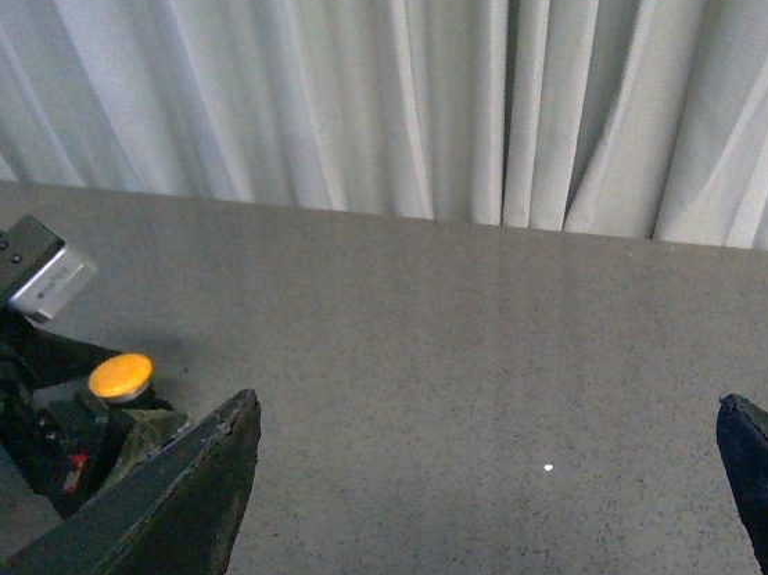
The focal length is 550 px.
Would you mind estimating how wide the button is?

1.5 inches.

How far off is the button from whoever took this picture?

13.8 inches.

